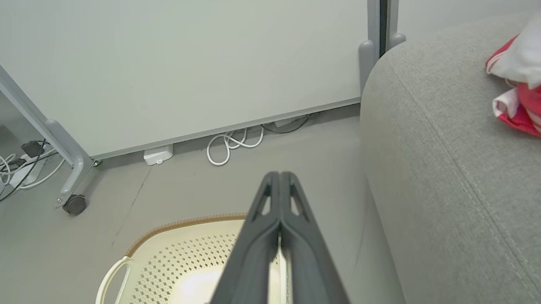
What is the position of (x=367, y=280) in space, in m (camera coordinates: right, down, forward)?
(0.178, 0.238, 0.485)

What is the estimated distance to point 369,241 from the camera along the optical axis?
1.772ft

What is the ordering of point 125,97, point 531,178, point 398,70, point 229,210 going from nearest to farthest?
point 531,178, point 398,70, point 229,210, point 125,97

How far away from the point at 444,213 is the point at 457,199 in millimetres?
16

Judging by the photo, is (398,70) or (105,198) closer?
(398,70)

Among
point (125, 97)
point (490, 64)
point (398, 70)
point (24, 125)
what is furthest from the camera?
point (24, 125)

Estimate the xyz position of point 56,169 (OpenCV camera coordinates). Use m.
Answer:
(-0.849, 0.069, 1.088)

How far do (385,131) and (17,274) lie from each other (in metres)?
0.99

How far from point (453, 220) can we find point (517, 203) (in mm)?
46

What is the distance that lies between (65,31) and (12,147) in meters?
1.12

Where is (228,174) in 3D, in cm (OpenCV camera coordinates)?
(-12.5, 6.6, 80.7)

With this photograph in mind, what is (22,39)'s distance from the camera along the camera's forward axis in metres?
0.68

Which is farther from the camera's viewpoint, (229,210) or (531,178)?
(229,210)

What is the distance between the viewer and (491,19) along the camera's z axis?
38.5 cm

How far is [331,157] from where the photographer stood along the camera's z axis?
2.469 ft

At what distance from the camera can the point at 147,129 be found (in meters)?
0.86

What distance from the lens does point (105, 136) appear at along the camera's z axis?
2.884 ft

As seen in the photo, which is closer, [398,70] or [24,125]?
[398,70]

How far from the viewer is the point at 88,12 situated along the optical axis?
0.65 meters

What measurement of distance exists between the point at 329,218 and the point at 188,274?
32.3 cm

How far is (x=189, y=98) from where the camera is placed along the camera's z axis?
31.36 inches

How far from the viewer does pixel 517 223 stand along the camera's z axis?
6.89 inches

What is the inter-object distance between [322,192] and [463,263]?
1.541 ft
